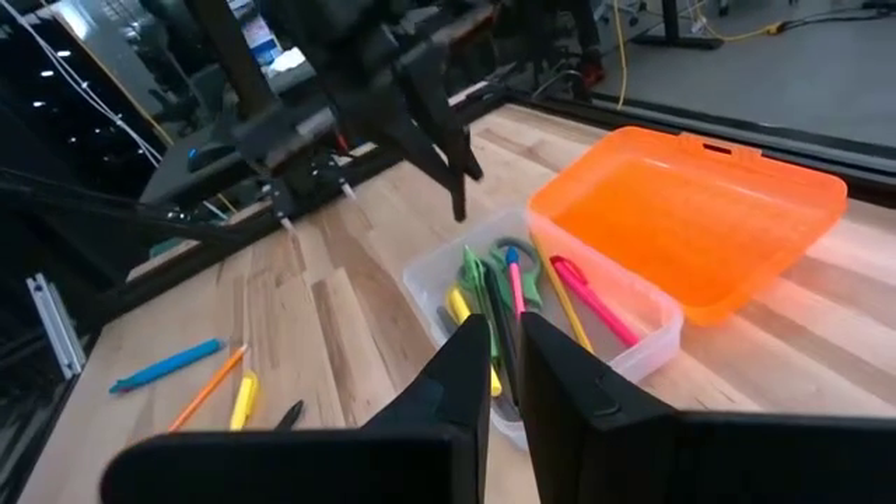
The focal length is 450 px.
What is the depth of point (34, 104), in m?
2.714
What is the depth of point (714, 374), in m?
0.268
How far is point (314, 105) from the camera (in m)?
0.255
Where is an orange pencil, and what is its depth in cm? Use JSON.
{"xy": [234, 359], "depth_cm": 46.5}
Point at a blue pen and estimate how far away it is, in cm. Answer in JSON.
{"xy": [182, 359], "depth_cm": 49.4}
